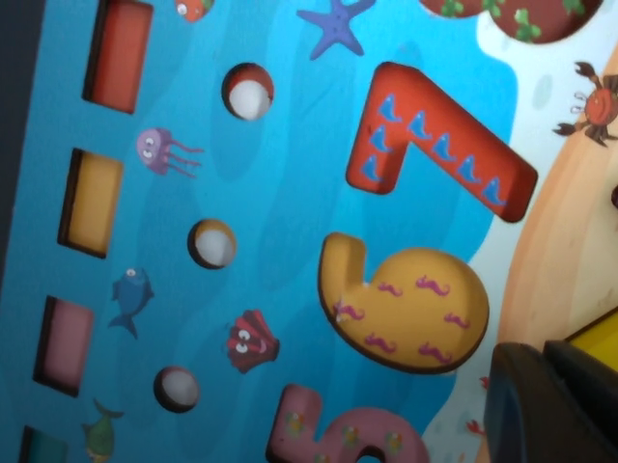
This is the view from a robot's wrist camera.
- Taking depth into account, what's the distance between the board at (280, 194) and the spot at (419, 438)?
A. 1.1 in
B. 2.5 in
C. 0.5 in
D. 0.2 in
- B
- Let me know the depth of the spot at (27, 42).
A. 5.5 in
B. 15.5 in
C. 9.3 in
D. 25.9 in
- A
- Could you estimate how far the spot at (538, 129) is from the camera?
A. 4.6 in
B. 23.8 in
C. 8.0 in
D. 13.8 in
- A
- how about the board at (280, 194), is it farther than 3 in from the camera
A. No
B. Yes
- B
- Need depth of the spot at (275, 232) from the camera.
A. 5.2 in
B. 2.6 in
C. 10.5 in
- A
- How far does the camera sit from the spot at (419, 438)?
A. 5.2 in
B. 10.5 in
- A
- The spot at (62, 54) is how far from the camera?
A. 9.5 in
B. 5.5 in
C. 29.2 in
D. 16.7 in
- B
